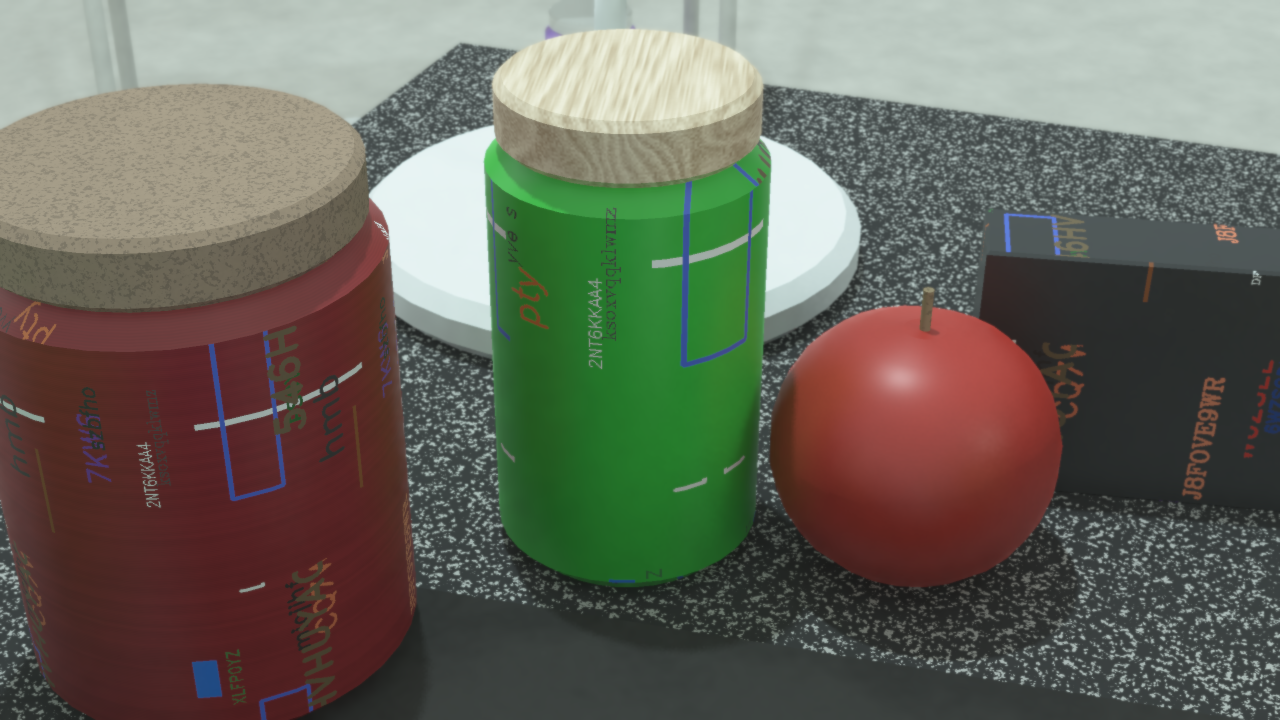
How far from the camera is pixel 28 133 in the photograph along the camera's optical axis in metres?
0.34

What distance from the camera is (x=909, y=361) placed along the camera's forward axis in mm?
386

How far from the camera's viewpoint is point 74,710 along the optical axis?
1.236 feet

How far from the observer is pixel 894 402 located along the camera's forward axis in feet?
1.25

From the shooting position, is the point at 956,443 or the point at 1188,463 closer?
the point at 956,443

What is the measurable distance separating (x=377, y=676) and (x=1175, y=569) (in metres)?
0.19

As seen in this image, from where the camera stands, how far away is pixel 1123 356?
42.7 cm

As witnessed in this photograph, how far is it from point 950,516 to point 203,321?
168 millimetres

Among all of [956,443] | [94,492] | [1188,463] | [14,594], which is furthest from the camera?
[1188,463]

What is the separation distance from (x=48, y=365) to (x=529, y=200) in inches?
4.11

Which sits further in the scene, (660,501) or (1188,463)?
(1188,463)

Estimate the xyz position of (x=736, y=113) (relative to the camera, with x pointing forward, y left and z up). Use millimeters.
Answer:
(361, -20, 52)

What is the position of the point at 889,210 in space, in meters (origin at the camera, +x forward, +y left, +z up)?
(0.597, -0.086, 0.052)

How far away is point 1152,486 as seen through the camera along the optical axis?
444 mm

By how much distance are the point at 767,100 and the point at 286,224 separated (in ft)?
1.29

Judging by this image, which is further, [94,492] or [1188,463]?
[1188,463]

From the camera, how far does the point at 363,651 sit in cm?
36.9

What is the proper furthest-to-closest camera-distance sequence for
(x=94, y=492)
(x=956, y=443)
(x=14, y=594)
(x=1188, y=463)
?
(x=1188, y=463), (x=14, y=594), (x=956, y=443), (x=94, y=492)

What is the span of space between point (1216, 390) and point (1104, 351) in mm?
30

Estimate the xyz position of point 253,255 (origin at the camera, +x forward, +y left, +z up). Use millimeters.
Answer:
(313, 70, 19)

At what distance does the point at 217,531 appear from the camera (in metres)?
0.33

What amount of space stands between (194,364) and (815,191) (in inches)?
11.58

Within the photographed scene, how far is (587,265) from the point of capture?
1.198ft
